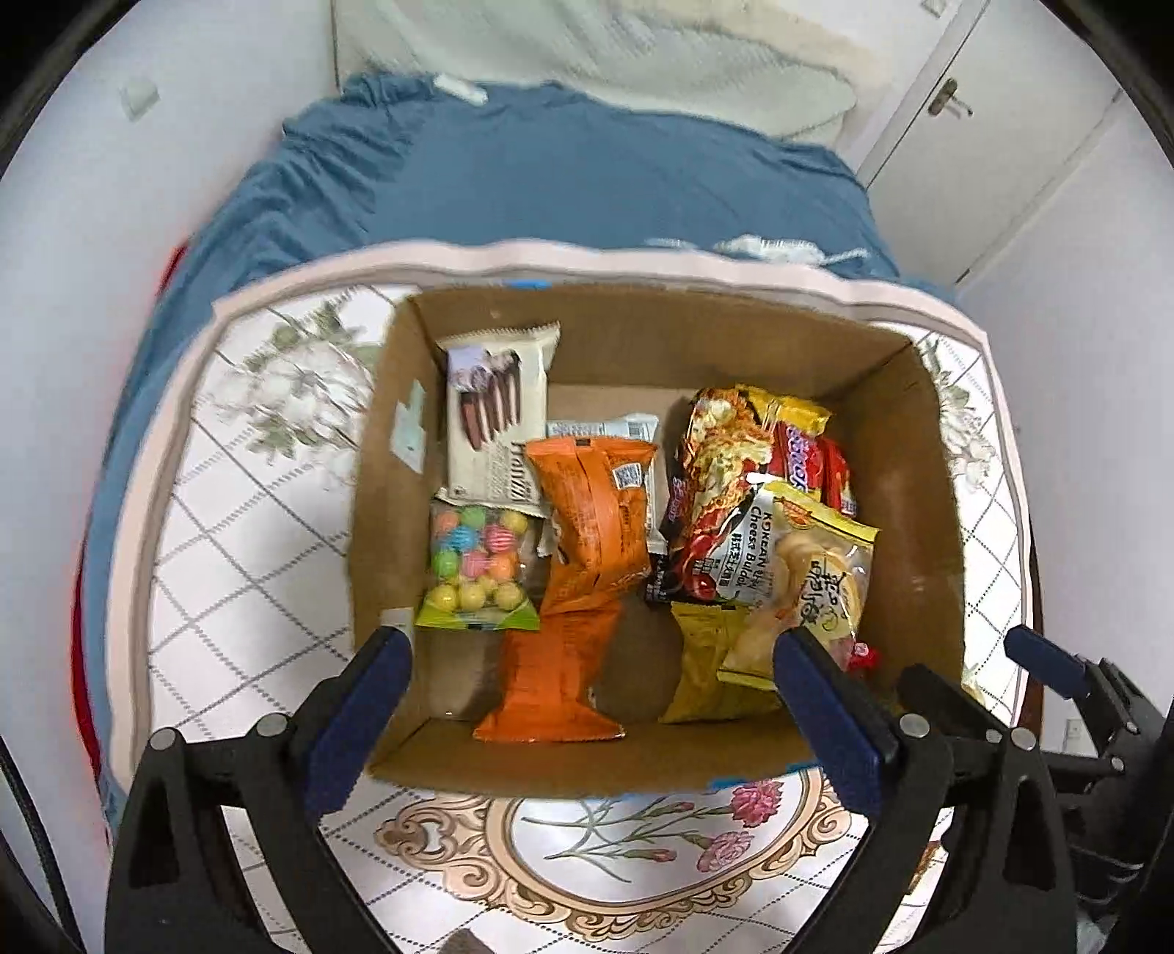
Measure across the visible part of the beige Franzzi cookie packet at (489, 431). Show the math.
Physical size ≈ 9.7 cm
Edges: (484, 504), (498, 329)
Apparent size = sqrt((498 - 484)^2 + (504 - 329)^2) = 176 px
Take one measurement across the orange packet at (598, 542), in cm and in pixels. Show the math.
Physical size ≈ 9.3 cm
Edges: (590, 437), (604, 603)
Apparent size = sqrt((604 - 590)^2 + (603 - 437)^2) = 167 px
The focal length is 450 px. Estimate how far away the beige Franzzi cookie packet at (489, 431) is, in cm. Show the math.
Depth = focal length * physical size / apparent size = 450 * 9.7 / 176 = 24.8 cm
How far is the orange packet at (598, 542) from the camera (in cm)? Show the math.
Depth = focal length * physical size / apparent size = 450 * 9.3 / 167 = 25.1 cm
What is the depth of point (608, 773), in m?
0.170
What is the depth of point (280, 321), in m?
0.259
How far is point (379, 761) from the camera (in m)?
0.162
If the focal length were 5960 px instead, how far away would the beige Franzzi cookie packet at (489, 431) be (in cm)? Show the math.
Depth = focal length * physical size / apparent size = 5960 * 9.7 / 176 = 328.5 cm
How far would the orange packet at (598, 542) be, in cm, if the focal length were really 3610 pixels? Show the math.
Depth = focal length * physical size / apparent size = 3610 * 9.3 / 167 = 201.0 cm
